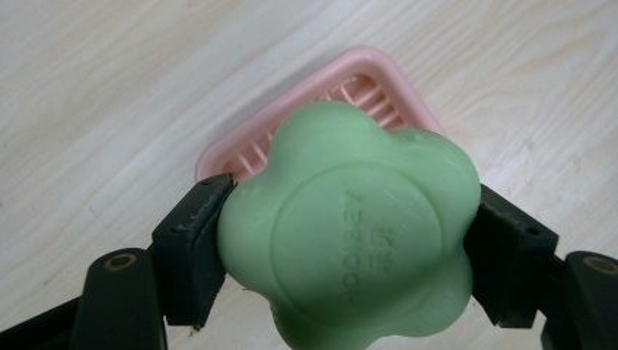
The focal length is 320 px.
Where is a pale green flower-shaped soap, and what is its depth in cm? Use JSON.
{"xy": [344, 225], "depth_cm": 6.9}
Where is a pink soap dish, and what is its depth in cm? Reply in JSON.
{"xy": [362, 80], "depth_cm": 18.6}
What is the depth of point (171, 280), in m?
0.068
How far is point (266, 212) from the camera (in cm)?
7.0
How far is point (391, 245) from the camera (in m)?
0.070
